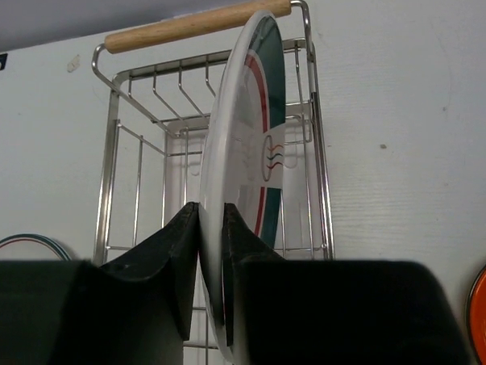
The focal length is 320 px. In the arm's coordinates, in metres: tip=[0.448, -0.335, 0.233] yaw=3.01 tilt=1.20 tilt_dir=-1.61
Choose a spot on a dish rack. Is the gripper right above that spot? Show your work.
Dish rack: pixel (168, 131)
Going straight down, the gripper lands at: (266, 246)
Gap right in the picture ≈ -0.105 m
Gap up in the picture ≈ 0.132 m
Picture right, in the arm's axes = (cos(yaw), sin(yaw)) = (cos(3.01), sin(3.01)) = (-0.991, 0.131)
Picture up, in the arm's axes = (-sin(yaw), cos(yaw)) = (-0.131, -0.991)
Move = gap right × picture right + gap up × picture up = -0.105 × (-0.991, 0.131) + 0.132 × (-0.131, -0.991) = (0.087, -0.145) m
Target = tip + move = (0.448, -0.335) + (0.087, -0.145) = (0.535, -0.480) m
Distance to move = √(0.087² + (-0.145)²) = 0.169 m
Lined up (within 0.02 m)? 0.169 ≥ 0.02, so no
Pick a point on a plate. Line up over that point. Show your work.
Plate: pixel (19, 247)
Going straight down, the gripper lands at: (266, 246)
Gap right in the picture ≈ -0.333 m
Gap up in the picture ≈ 0.004 m
Picture right, in the arm's axes = (cos(yaw), sin(yaw)) = (cos(3.01), sin(3.01)) = (-0.991, 0.131)
Picture up, in the arm's axes = (-sin(yaw), cos(yaw)) = (-0.131, -0.991)
Move = gap right × picture right + gap up × picture up = -0.333 × (-0.991, 0.131) + 0.004 × (-0.131, -0.991) = (0.329, -0.048) m
Target = tip + move = (0.448, -0.335) + (0.329, -0.048) = (0.777, -0.383) m
Distance to move = √(0.329² + (-0.048)²) = 0.332 m
Lined up already (within 0.02 m)? 0.332 ≥ 0.02, so no
